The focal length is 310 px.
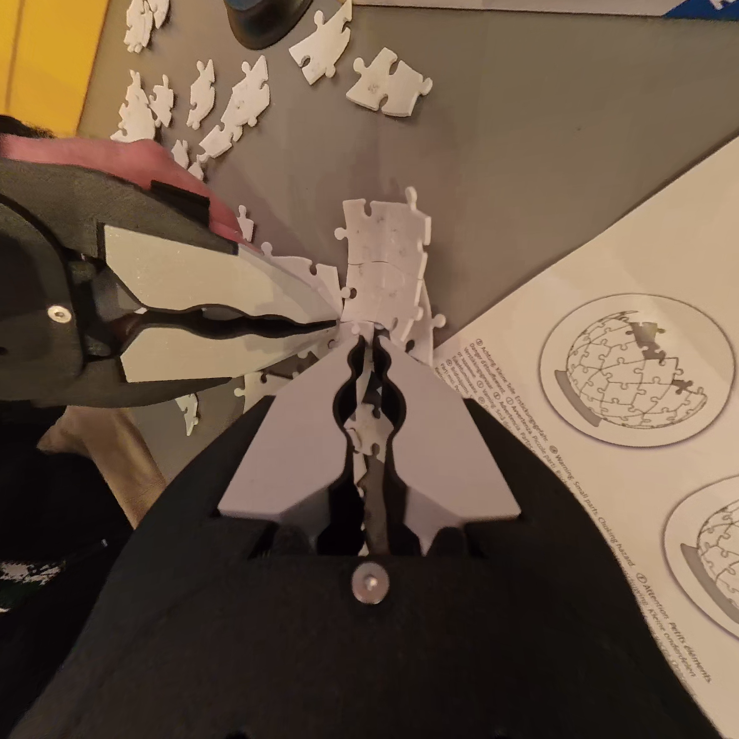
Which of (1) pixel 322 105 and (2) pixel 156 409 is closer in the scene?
(1) pixel 322 105

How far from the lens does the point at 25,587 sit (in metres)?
0.233

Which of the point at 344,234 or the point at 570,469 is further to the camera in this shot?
the point at 344,234

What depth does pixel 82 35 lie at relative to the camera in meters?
0.288

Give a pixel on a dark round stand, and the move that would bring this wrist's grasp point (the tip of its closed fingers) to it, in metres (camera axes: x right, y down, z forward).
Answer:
(266, 20), offset (-0.059, -0.183, 0.023)

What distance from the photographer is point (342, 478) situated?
7.1 centimetres

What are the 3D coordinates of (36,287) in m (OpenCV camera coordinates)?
(-0.109, -0.027, 0.101)

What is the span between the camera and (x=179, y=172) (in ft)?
0.437

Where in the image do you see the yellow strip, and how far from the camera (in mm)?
(44, 60), 284 mm

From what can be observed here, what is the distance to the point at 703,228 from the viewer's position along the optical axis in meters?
0.093

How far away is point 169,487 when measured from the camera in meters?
0.068

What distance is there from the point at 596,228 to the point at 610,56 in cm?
5.6

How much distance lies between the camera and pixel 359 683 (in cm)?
4.0

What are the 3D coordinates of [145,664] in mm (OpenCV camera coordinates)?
(-30, 39, 41)

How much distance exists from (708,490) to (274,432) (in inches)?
5.15

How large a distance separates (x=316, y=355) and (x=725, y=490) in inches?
6.46

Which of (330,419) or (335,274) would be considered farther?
(335,274)

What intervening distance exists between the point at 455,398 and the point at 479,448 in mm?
20

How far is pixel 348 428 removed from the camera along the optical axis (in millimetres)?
163
